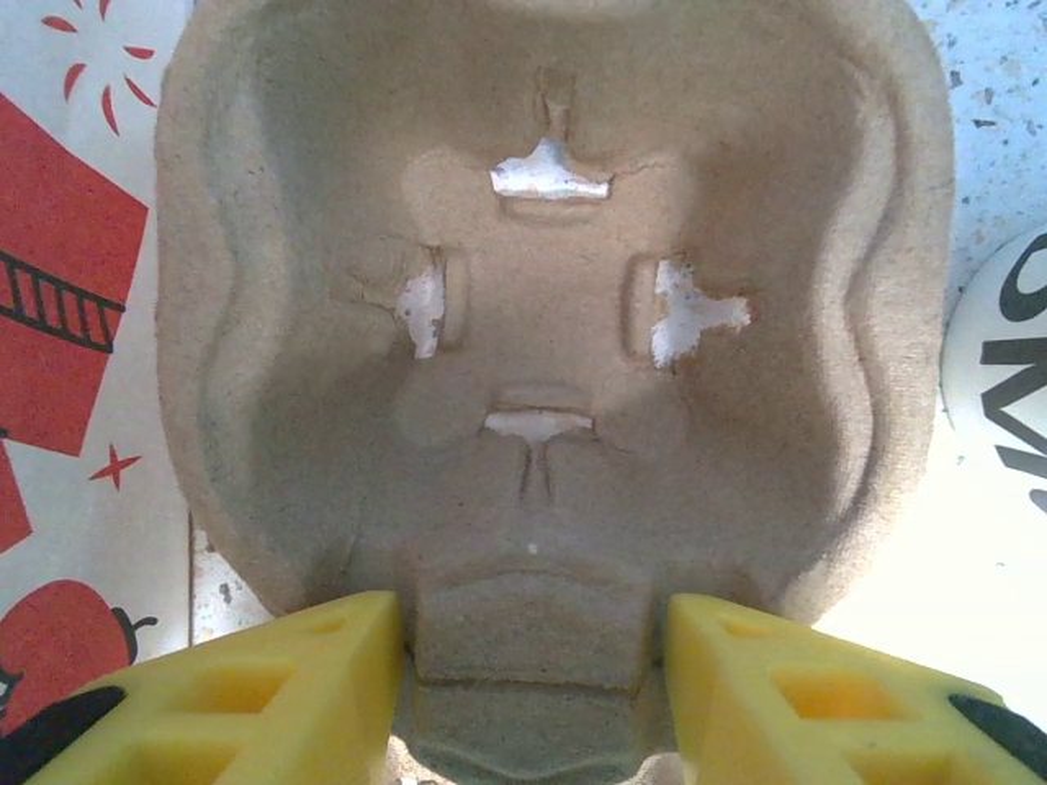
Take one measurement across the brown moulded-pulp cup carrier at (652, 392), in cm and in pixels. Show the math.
Real span ≈ 10.2 cm
Endpoints: (161, 392), (936, 392)
Span in pixels = 936 - 161 = 775 px
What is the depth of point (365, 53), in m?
0.093
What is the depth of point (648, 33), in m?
0.095
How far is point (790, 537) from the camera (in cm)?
8.7
